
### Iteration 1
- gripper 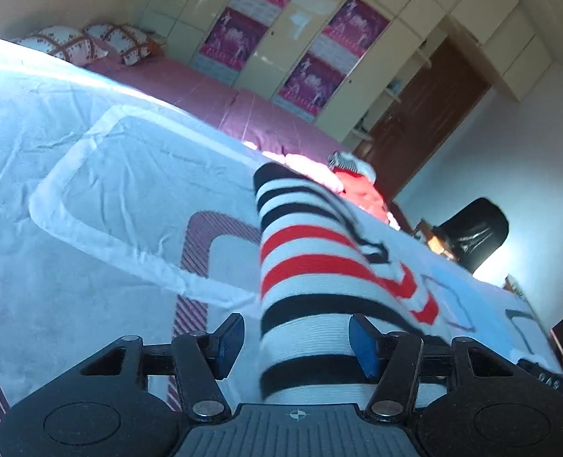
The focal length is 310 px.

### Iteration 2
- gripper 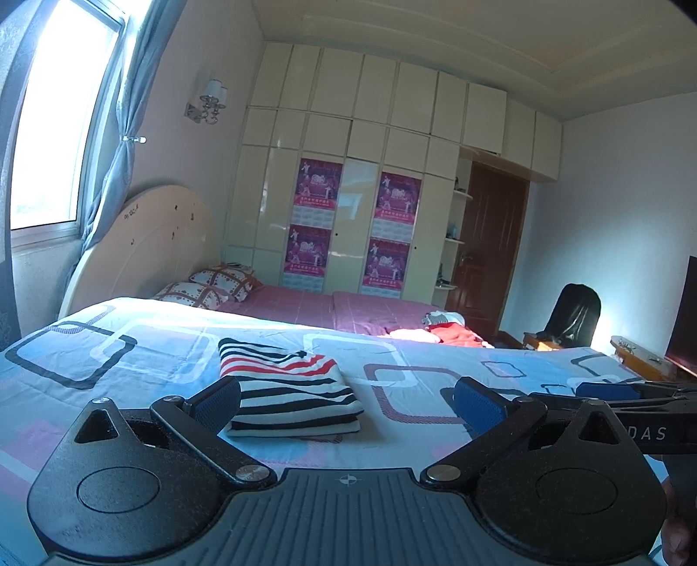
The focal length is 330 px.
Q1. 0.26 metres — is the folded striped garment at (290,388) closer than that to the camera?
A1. No.

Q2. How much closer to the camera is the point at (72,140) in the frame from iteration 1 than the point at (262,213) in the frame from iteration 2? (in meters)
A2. 2.70 metres.

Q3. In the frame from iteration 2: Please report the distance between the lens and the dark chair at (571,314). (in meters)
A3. 2.70 metres.

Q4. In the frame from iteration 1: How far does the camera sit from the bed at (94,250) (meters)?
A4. 0.18 metres.

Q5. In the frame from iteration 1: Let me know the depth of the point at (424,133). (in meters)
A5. 3.27 metres.

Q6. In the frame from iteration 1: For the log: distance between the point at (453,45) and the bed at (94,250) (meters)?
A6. 3.72 metres.

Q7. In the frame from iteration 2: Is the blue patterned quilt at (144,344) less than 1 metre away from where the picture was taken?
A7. Yes.

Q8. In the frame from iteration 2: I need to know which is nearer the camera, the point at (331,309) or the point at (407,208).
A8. The point at (331,309).

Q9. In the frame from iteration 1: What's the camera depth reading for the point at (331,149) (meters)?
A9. 1.85 metres.

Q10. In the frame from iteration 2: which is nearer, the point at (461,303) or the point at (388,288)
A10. The point at (388,288).

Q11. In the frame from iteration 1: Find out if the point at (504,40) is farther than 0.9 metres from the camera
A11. Yes.

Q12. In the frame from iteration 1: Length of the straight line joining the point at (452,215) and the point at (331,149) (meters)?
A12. 1.90 metres.

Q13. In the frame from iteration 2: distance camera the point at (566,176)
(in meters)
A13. 2.96 metres.

